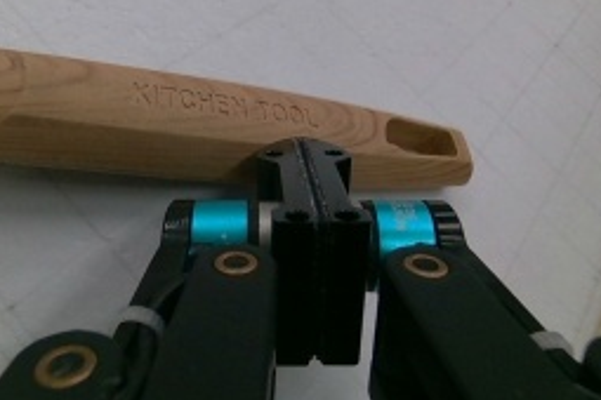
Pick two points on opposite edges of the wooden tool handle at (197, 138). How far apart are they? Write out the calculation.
Actual span ≈ 2.0 cm
Edge pixels: (192, 179), (205, 81)
Span in the image = √((205 − 192)² + (179 − 81)²) = 99 px
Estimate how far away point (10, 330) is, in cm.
8.7
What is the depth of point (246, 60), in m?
0.14
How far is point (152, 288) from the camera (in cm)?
7.1
